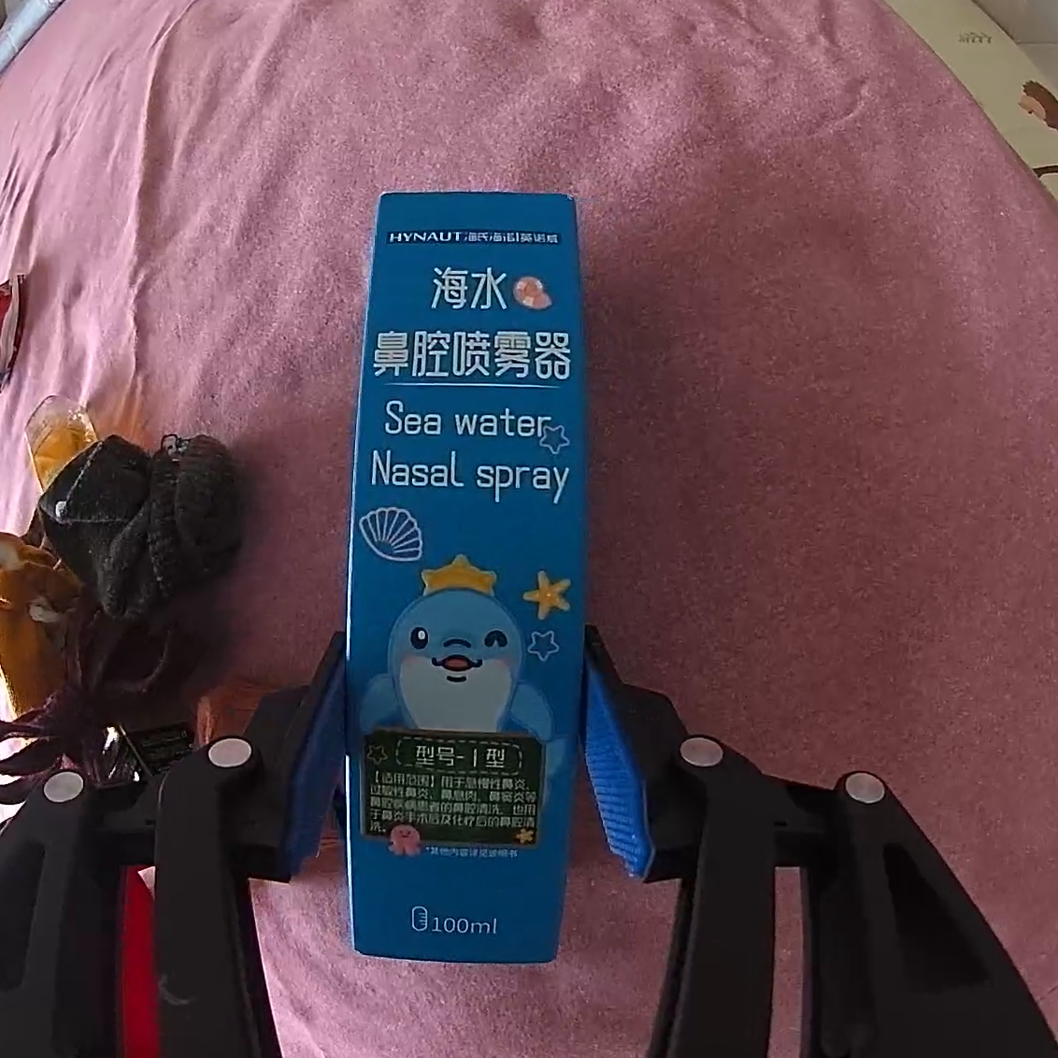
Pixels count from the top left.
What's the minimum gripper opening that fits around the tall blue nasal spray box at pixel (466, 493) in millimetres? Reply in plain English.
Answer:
Around 45 mm across.
